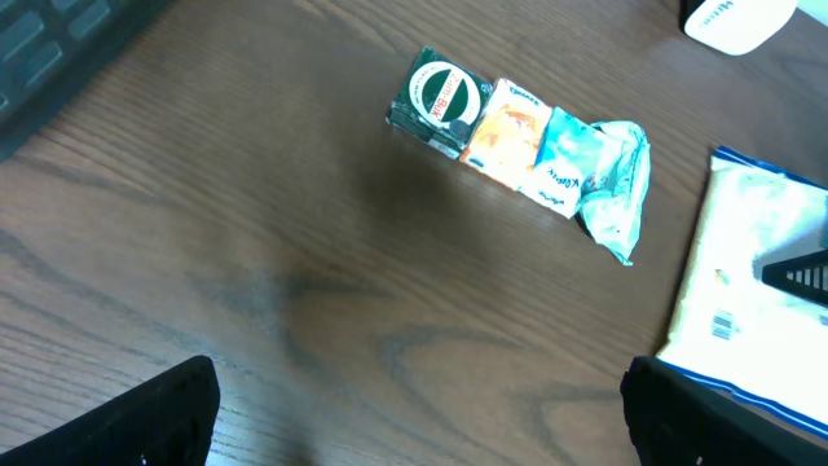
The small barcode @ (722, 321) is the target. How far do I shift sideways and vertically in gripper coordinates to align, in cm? 25.4 right and 14.5 down
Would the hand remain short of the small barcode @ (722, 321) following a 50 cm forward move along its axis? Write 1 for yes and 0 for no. 0
